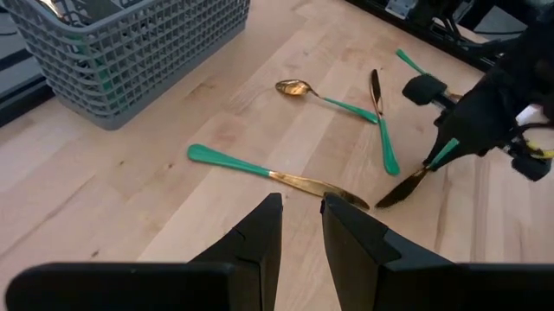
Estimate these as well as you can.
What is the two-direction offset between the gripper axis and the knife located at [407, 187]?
15.9 cm to the right; 10.8 cm down
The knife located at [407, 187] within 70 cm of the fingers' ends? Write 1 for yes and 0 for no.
1
